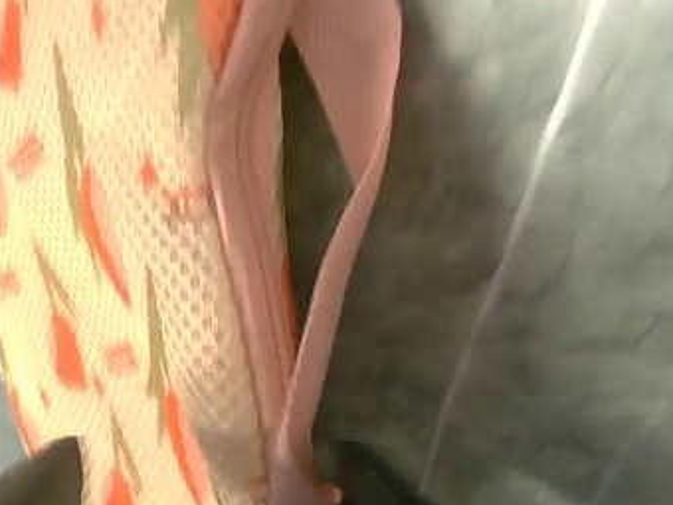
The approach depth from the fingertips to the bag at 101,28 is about 6.8 cm.
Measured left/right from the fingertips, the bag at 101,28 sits 2.1 cm to the left.
